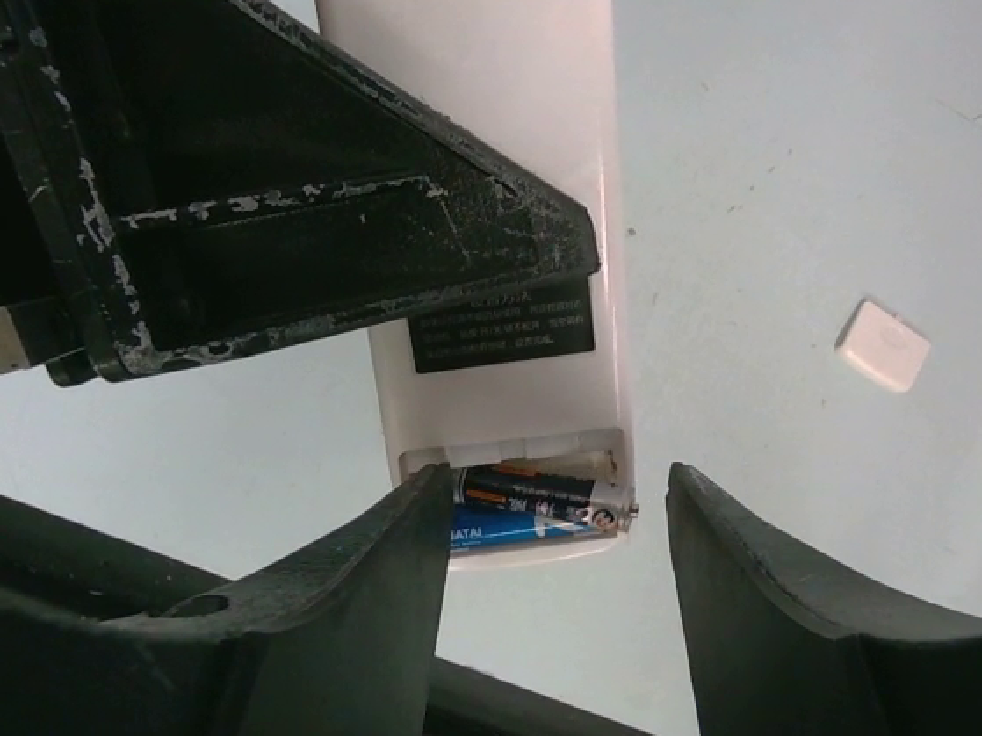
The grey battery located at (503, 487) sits 0.5 in from the gripper's fingertips.
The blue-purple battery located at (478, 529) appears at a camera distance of 5.9 in.
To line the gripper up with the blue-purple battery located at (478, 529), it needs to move 0.7 in to the left.
